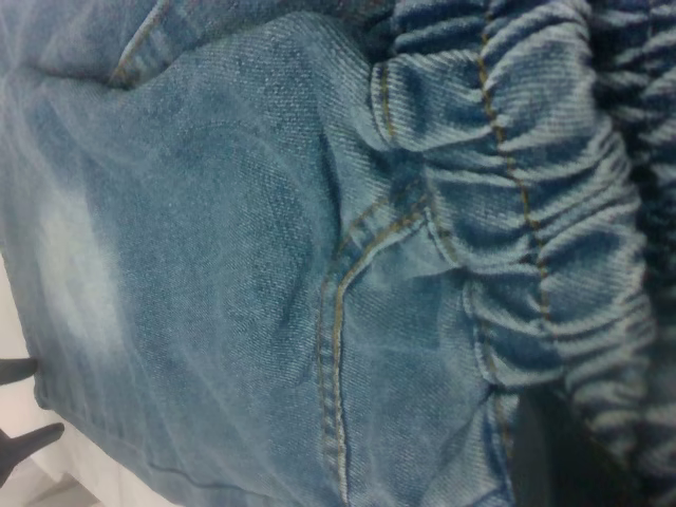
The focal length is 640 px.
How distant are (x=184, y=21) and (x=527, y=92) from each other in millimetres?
130

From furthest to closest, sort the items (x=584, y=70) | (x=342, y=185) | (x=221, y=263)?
(x=221, y=263)
(x=342, y=185)
(x=584, y=70)

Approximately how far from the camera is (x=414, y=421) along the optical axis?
0.169 metres

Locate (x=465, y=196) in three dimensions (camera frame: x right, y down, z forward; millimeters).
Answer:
(27, -13, 130)

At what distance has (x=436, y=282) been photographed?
0.149 m

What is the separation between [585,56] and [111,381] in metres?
0.319

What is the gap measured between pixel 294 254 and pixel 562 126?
99mm

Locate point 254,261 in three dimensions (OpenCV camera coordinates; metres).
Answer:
(-0.025, 0.001, 0.208)

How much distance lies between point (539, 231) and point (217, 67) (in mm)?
106

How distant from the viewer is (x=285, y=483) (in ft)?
0.747

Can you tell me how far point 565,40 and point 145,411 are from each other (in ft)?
0.925

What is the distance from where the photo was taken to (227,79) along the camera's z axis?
180 millimetres

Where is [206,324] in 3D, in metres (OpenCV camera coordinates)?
(-0.048, 0.025, 0.247)

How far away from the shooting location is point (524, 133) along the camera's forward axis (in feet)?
0.375

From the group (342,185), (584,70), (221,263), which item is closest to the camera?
(584,70)

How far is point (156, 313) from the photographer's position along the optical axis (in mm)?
285

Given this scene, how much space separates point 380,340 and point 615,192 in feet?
0.260

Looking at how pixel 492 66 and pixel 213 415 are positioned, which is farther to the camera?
pixel 213 415

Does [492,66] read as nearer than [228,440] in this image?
Yes

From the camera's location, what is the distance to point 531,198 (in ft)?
0.390

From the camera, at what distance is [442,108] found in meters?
0.125

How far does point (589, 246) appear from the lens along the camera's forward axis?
112 mm

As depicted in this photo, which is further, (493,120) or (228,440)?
(228,440)
